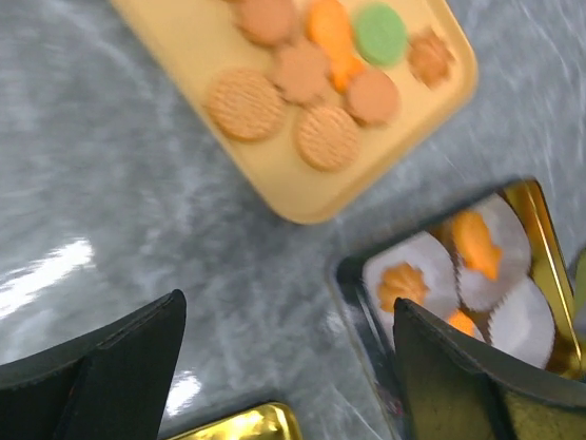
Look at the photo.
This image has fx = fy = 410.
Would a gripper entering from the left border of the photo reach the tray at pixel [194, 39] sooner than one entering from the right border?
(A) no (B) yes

B

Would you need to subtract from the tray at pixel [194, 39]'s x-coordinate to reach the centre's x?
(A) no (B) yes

A

